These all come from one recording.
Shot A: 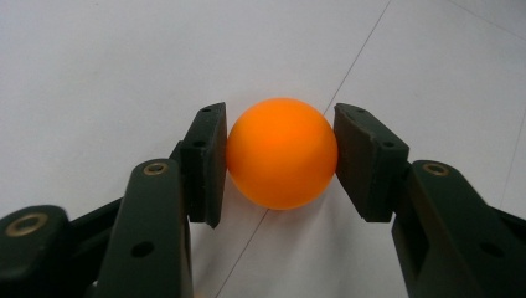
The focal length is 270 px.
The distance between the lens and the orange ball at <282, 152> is 3.3 inches.
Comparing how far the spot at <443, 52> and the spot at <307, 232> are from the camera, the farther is the spot at <443, 52>.
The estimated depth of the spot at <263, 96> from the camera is 5.0 inches.
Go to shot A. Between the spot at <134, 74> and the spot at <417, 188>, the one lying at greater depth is the spot at <134, 74>.
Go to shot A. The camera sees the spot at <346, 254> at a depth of 4.3 inches.
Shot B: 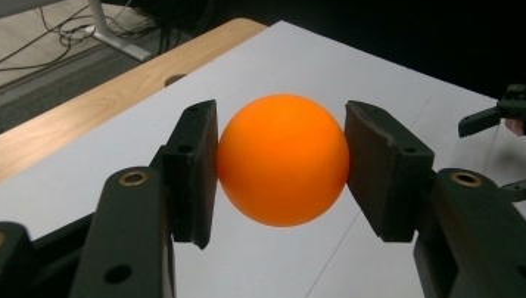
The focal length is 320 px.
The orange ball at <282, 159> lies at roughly 3.8 inches from the camera.
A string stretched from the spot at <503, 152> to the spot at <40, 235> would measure 20.3 inches.
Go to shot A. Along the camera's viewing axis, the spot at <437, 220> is 2.4 inches out.
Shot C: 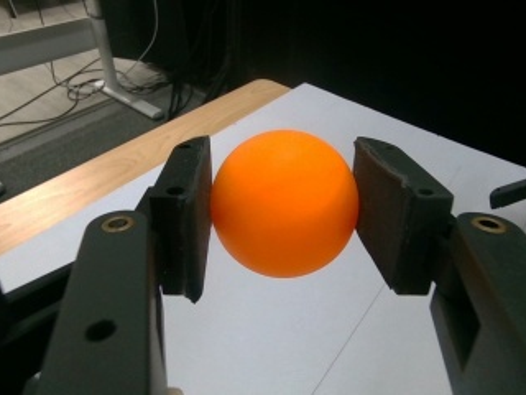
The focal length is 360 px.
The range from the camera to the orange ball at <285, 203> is 3.8 inches.
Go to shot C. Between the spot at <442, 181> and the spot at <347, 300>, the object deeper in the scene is the spot at <442, 181>.
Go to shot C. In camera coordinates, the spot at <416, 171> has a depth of 3.6 inches.
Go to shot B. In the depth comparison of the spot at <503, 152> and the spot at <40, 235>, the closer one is the spot at <40, 235>.
